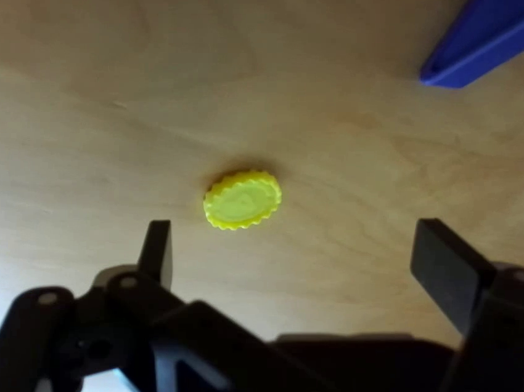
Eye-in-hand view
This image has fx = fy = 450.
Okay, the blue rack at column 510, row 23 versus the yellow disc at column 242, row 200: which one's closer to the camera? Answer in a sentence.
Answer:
Between the blue rack at column 510, row 23 and the yellow disc at column 242, row 200, the lens is nearest to the blue rack.
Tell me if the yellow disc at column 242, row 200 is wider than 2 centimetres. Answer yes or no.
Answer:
yes
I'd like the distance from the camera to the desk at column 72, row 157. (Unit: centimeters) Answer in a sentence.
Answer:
The camera depth at the desk at column 72, row 157 is 14.6 centimetres.
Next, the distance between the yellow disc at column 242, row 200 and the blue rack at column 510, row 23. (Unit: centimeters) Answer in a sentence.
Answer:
As the crow flies, the yellow disc at column 242, row 200 to the blue rack at column 510, row 23 is 10.2 centimetres.
